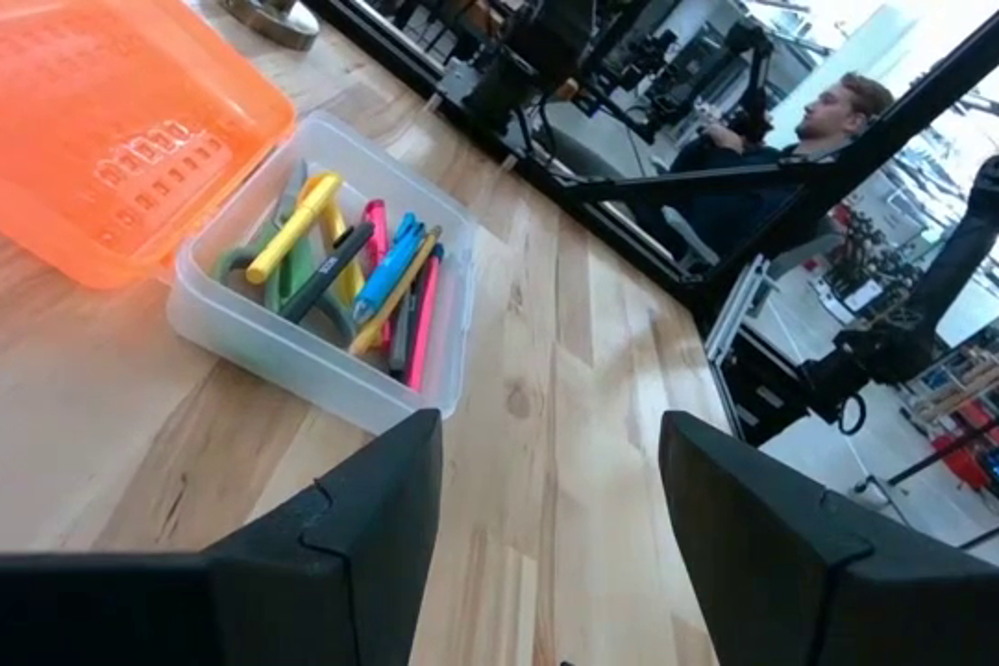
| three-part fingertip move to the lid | 0.211 m left, then 0.057 m up, then 0.213 m forward |
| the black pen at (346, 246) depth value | 0.332 m |
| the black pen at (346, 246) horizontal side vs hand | Left |
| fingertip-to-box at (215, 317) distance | 0.177 m |
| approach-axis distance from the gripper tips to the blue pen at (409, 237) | 0.286 m |
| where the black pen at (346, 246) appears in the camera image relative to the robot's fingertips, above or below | Above |
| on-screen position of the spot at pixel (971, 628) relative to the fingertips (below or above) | Below |
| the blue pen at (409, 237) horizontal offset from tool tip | 0.072 m left |
